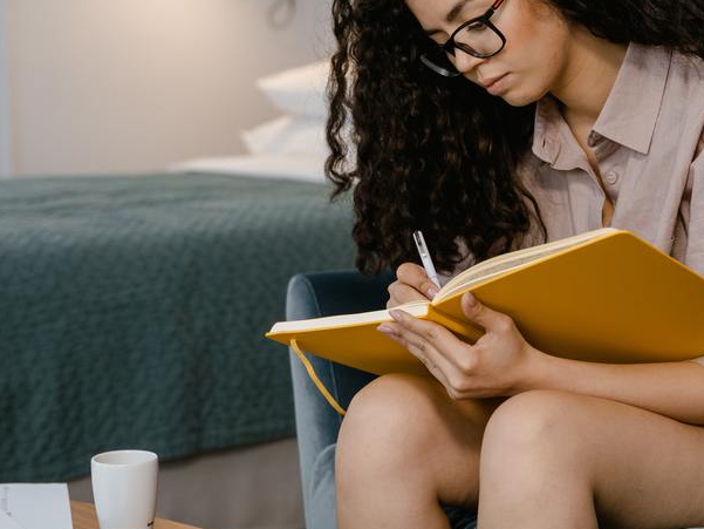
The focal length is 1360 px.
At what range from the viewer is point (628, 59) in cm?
134

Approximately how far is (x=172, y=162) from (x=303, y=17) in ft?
2.24

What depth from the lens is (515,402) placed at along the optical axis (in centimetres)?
114

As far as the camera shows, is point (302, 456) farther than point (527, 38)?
Yes

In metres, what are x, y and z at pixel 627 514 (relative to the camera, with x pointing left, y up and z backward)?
(-0.24, -0.22, -1.19)

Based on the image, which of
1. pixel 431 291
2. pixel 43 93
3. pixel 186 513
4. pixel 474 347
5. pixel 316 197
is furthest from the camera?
pixel 43 93

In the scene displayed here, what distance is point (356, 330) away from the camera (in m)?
1.20

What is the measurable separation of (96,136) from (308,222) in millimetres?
1997

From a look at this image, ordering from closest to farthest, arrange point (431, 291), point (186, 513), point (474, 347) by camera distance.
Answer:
point (474, 347) < point (431, 291) < point (186, 513)

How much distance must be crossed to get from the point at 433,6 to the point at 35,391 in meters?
0.99

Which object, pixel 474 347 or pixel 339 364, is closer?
pixel 474 347

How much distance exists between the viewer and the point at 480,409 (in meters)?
1.30

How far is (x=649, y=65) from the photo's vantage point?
1.34 m

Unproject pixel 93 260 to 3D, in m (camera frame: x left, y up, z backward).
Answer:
(0.41, 0.01, -2.14)

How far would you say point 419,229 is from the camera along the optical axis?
1510 millimetres

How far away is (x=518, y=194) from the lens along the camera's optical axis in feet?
4.89

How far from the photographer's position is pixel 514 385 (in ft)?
3.88

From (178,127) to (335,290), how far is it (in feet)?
9.52

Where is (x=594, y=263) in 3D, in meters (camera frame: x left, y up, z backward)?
(-0.18, 0.00, -1.04)

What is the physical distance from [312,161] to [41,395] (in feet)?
4.55

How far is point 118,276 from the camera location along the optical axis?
2146mm

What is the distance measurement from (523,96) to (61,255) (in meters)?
1.02

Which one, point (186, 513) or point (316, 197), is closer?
point (186, 513)
